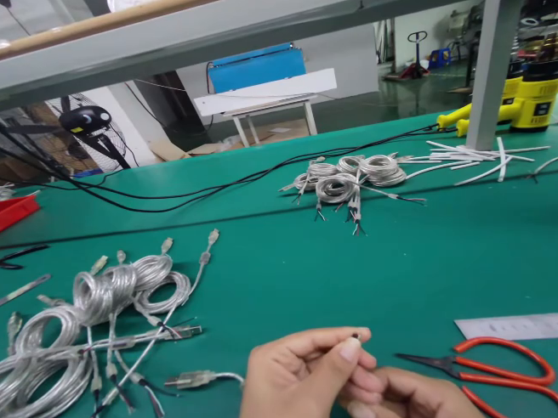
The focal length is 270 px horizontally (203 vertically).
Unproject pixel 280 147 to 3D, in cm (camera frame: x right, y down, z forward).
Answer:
(0.5, -30.1, 92.8)

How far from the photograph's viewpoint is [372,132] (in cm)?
89.8

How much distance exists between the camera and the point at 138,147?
8.650 feet

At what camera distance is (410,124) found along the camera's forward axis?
0.887 metres

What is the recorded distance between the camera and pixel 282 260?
17.93 inches

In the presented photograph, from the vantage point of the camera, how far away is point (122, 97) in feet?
7.873

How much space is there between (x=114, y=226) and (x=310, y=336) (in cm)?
70.5

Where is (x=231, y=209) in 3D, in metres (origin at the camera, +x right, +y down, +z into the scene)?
(-0.116, -0.003, 0.645)

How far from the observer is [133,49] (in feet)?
0.734

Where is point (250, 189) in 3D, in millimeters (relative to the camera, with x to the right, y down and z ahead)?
(-76, -77, 713)

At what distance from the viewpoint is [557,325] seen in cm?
30.4

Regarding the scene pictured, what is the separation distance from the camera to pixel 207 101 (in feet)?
7.592

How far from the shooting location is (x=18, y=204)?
946 millimetres
